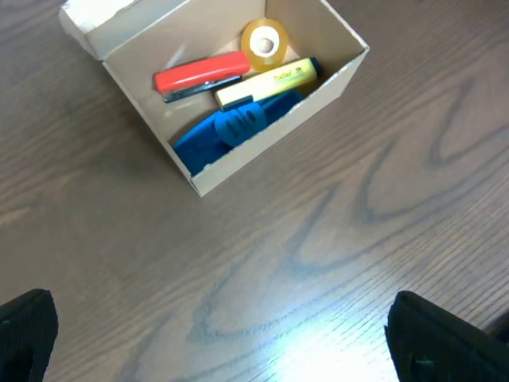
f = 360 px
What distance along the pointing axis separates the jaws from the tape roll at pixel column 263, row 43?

35.8 centimeters

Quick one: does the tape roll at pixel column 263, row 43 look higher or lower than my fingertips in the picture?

higher

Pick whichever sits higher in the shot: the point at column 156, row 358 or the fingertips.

the fingertips

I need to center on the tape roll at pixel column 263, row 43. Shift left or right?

right

